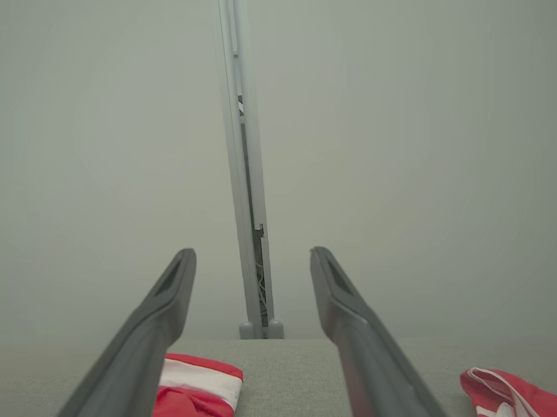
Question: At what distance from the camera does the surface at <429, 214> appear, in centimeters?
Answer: The surface at <429, 214> sits about 63.0 centimeters away.

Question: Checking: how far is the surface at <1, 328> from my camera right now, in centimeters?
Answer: 77.1 centimeters from the camera.

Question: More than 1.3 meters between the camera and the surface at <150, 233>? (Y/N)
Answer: N.

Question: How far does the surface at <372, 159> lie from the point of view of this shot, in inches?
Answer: Looks like 24.6 inches.

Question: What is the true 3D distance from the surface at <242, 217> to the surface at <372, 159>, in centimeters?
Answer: Close to 31.4 centimeters.

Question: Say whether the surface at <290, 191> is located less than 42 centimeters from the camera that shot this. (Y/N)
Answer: N.

